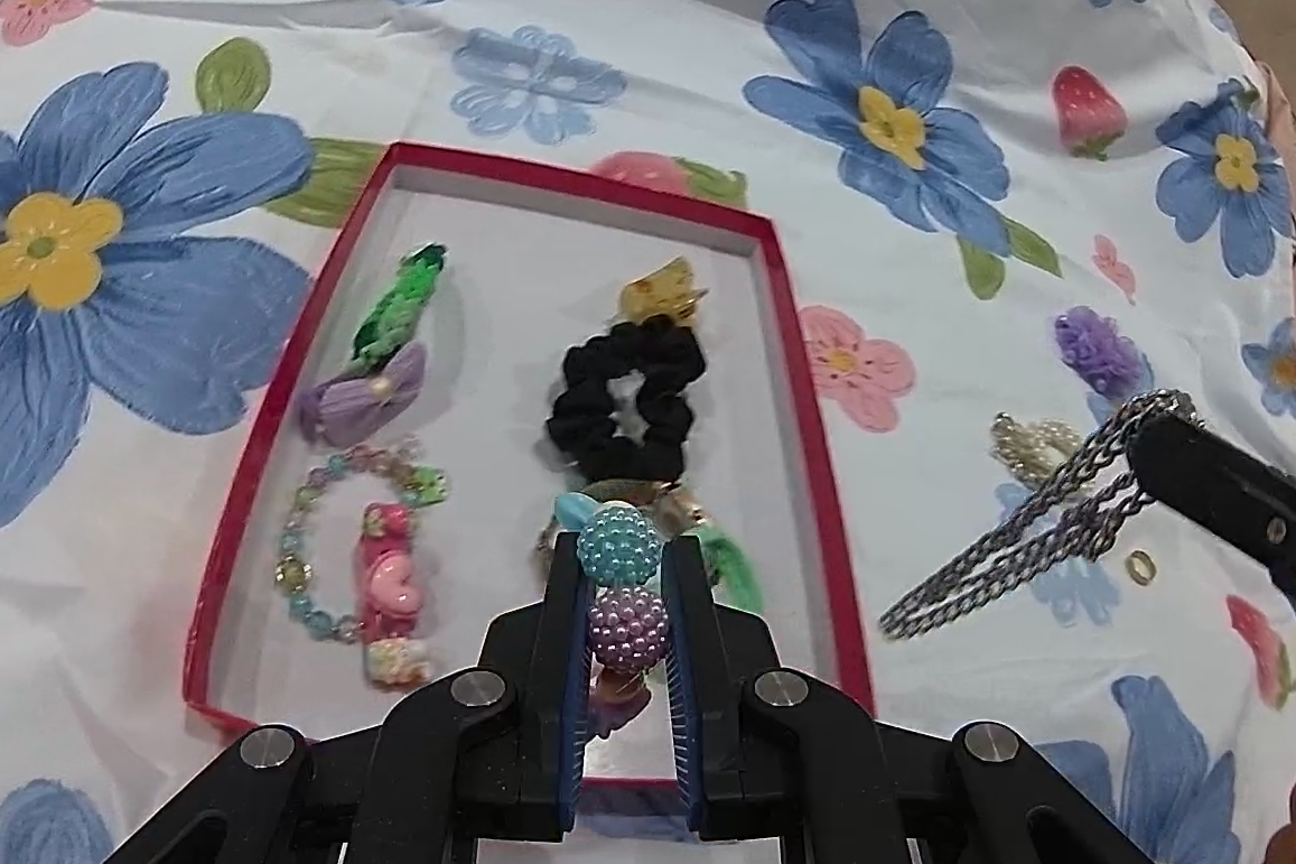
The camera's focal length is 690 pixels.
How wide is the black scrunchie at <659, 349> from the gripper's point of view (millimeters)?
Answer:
around 51 mm
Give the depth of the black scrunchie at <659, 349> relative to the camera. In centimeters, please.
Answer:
around 28.6 cm
